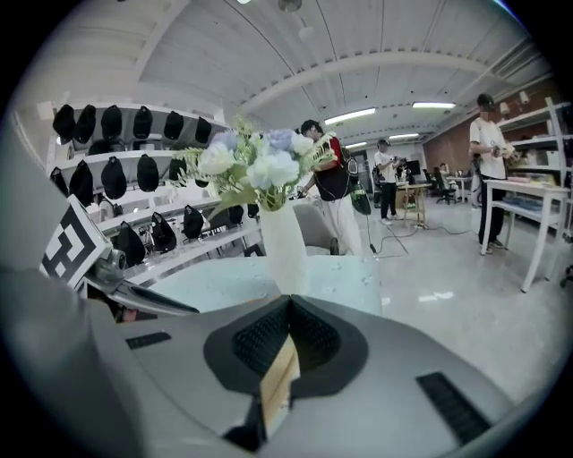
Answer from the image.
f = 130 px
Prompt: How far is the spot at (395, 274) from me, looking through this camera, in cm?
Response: Roughly 103.3 cm

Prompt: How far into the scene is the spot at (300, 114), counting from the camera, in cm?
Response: Roughly 262.1 cm

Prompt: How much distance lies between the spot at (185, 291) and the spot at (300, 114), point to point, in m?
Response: Roughly 3.783 m

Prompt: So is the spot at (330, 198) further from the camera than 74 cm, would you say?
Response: Yep

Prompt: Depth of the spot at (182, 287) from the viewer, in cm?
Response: Roughly 37.4 cm

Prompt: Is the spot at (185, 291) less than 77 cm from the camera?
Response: Yep

